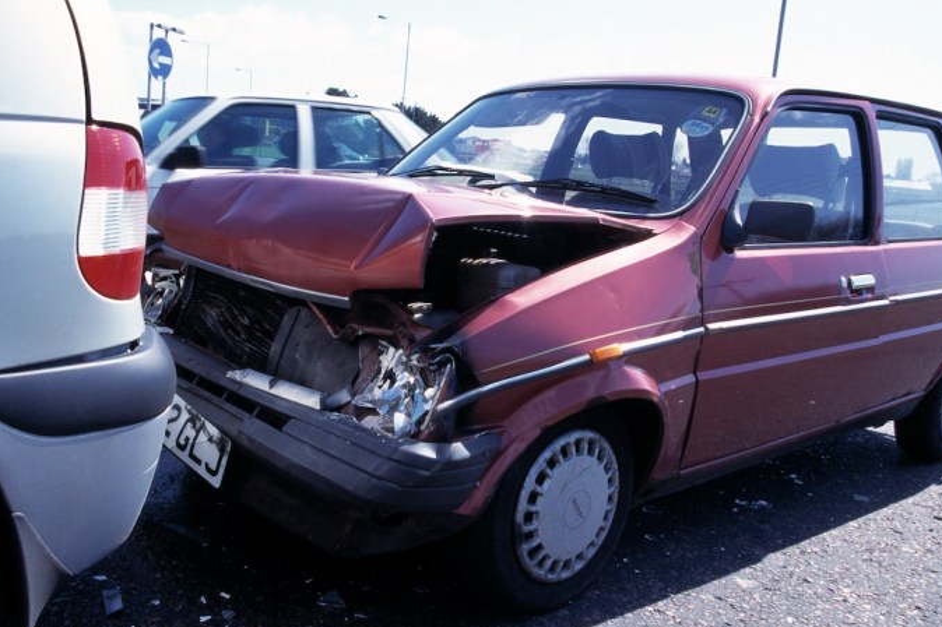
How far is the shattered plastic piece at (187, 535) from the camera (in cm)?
325.8
